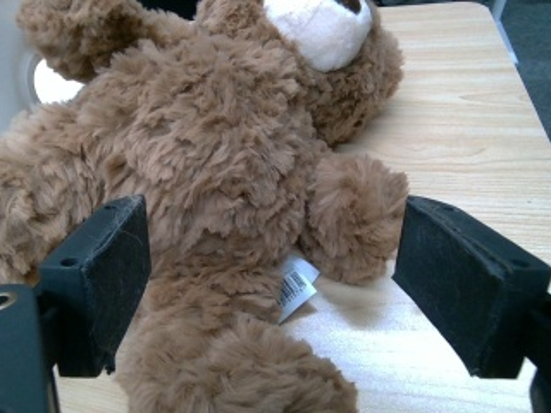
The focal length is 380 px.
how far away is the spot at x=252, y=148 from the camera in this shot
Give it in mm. approx. 151 mm
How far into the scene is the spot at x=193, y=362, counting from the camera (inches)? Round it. approx. 5 in
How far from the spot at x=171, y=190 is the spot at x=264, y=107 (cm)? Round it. approx. 6 cm
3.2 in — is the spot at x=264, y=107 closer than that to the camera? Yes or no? no
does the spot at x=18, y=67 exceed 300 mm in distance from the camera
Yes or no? no
